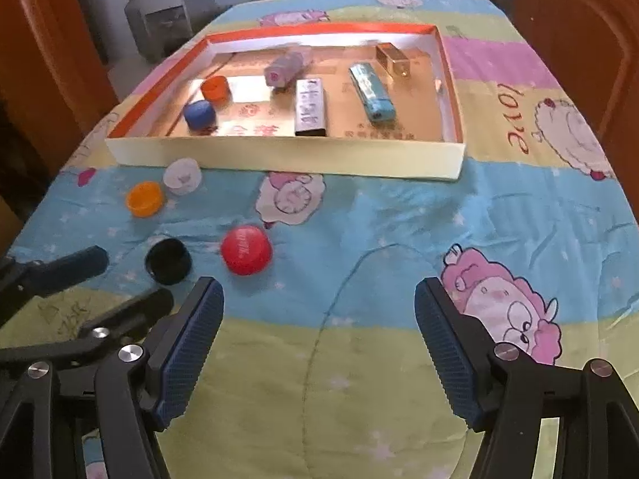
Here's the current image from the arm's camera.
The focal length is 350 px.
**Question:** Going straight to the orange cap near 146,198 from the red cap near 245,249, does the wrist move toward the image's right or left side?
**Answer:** left

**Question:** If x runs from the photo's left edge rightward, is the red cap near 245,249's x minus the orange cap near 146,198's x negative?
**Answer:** no

